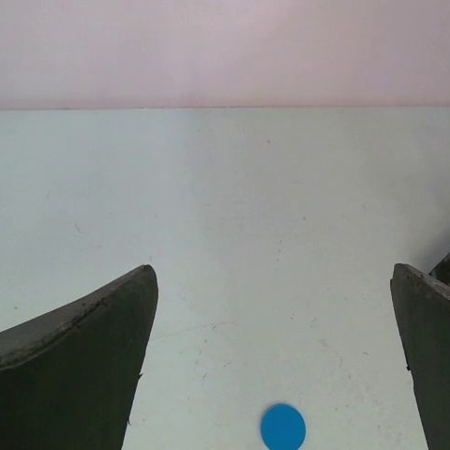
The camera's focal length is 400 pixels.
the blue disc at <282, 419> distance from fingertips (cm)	35.9
